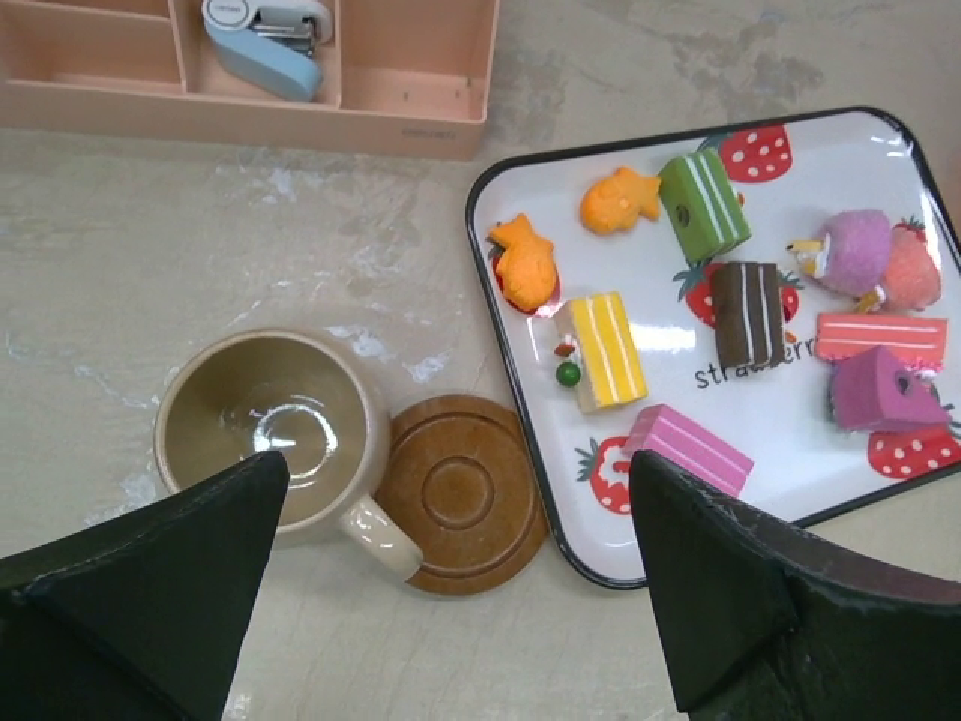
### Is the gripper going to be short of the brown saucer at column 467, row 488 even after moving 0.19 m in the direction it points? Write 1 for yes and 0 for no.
0

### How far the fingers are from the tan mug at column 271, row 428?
19.5 cm

